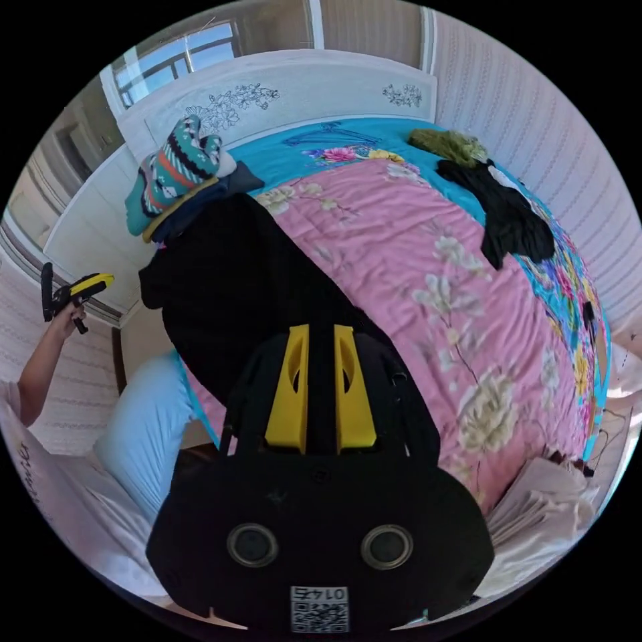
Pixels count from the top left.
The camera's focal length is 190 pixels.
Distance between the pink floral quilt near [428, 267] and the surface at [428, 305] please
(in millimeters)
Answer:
105 mm
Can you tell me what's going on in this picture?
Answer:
A fisheye view from a gripper shows someone beside a bed with floral bedding, with clothes piled and spread out on it.
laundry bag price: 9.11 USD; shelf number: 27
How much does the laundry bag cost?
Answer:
The laundry bag costs 9.11 USD.
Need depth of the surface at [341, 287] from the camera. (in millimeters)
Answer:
400 mm
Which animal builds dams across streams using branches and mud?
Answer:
The beaver.
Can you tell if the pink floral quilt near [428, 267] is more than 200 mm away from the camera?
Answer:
Yes
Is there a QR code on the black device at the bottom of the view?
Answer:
Yes, there is a QR code on the black device.
